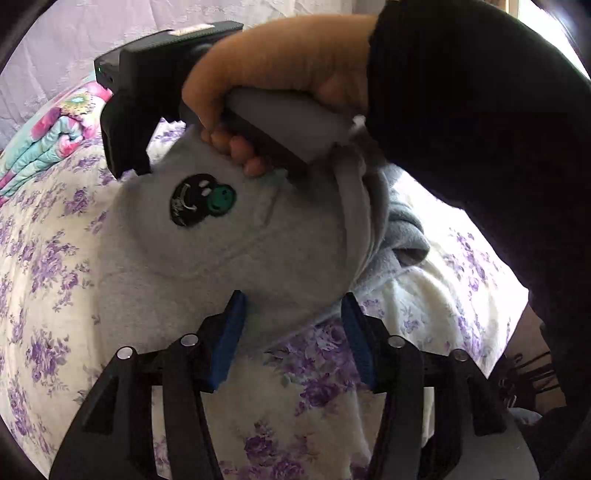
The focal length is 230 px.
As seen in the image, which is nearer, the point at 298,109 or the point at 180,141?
the point at 298,109

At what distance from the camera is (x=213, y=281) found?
0.411 feet

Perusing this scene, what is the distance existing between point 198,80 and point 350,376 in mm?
169

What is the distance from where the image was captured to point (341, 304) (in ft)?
0.389

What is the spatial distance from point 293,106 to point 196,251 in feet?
0.326

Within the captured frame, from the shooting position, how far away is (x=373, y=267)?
0.141m

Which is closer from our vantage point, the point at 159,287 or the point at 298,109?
the point at 298,109

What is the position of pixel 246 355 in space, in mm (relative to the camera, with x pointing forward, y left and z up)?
(117, 27, -65)

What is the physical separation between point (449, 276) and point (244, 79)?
190mm

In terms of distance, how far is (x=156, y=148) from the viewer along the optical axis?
249 millimetres

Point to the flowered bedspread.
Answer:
(48, 259)

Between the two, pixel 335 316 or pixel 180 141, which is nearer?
pixel 335 316

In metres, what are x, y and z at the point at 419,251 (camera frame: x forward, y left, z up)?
(0.147, -0.091, -0.006)

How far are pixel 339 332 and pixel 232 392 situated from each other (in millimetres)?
72

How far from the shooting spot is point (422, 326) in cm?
12.6

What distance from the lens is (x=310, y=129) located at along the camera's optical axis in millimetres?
85

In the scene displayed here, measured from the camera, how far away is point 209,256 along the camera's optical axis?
129 millimetres

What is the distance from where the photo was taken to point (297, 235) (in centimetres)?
12.3
